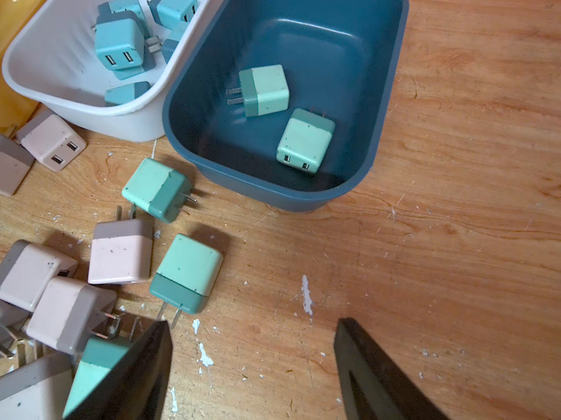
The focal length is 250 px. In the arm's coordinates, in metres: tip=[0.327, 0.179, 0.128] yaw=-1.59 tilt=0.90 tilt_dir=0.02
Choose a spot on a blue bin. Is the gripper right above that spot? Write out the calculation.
Blue bin: pixel (316, 21)
Spot straight below the gripper: (260, 323)
Error right in the image ≈ 0.071 m
Error up in the image ≈ 0.307 m
Image right, in the arm's axes = (cos(yaw), sin(yaw)) = (cos(-1.59), sin(-1.59)) = (-0.019, -1.000)
Image up, in the arm's axes = (-sin(yaw), cos(yaw)) = (1.000, -0.019)
Move = error right × image right + error up × image up = 0.071 × (-0.019, -1.000) + 0.307 × (1.000, -0.019) = (0.306, -0.077) m
New position = tip + move = (0.327, 0.179) + (0.306, -0.077) = (0.633, 0.102) m
Length of the move = √(0.306² + (-0.077)²) = 0.316 m
Lined up (within 0.02 m)? 0.316 ≥ 0.02, so no
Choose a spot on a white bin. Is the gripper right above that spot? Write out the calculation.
White bin: pixel (53, 70)
Spot straight below the gripper: (260, 323)
Error right in the image ≈ -0.219 m
Error up in the image ≈ 0.227 m
Image right, in the arm's axes = (cos(yaw), sin(yaw)) = (cos(-1.59), sin(-1.59)) = (-0.019, -1.000)
Image up, in the arm's axes = (-sin(yaw), cos(yaw)) = (1.000, -0.019)
Move = error right × image right + error up × image up = -0.219 × (-0.019, -1.000) + 0.227 × (1.000, -0.019) = (0.231, 0.215) m
New position = tip + move = (0.327, 0.179) + (0.231, 0.215) = (0.558, 0.394) m
Length of the move = √(0.231² + 0.215²) = 0.316 m
Lined up (within 0.02 m)? 0.316 ≥ 0.02, so no
